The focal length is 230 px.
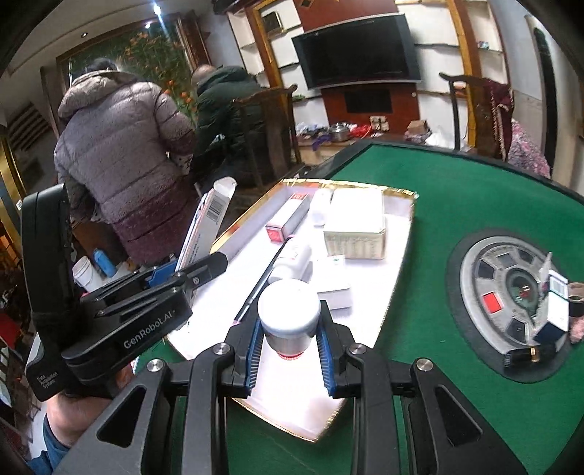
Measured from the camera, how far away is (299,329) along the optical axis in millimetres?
93

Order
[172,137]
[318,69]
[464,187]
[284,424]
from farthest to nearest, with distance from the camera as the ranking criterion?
[318,69]
[172,137]
[464,187]
[284,424]

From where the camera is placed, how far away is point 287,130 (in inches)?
45.11

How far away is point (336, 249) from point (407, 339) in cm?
13.0

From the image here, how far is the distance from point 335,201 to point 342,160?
274 mm

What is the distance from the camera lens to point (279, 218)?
1.035 feet

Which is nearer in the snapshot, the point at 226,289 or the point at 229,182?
the point at 229,182

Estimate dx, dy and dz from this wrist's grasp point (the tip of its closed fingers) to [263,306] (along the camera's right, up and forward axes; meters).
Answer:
(-0.013, 0.010, -0.029)

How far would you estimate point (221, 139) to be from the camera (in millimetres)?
1196

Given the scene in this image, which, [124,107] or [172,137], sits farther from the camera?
[172,137]

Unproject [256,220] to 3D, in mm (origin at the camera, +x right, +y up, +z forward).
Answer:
(-50, 42, 347)

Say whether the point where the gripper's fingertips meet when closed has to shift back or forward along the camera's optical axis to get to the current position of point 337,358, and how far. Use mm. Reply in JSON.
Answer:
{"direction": "back", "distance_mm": 58}

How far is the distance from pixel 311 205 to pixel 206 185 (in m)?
1.263

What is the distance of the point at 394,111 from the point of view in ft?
5.560

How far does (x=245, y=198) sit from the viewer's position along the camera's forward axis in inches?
51.91

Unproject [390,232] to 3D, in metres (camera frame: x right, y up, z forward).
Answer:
(0.137, 0.021, 0.283)

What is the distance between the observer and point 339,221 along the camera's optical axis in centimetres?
25.6

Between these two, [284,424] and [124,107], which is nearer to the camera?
[284,424]

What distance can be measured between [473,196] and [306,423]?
1.379ft

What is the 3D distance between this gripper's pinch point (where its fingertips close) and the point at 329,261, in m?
0.106

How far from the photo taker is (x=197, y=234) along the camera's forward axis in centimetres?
16.5

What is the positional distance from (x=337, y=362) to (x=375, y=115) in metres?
2.390

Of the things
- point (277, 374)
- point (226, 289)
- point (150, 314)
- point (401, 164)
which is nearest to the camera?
point (150, 314)

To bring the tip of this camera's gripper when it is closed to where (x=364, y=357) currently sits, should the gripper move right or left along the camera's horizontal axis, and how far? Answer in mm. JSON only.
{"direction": "right", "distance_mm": 26}

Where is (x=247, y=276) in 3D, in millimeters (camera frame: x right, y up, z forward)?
(-53, -37, 284)

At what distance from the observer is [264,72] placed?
2.140 metres

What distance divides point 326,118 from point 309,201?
2.389 metres
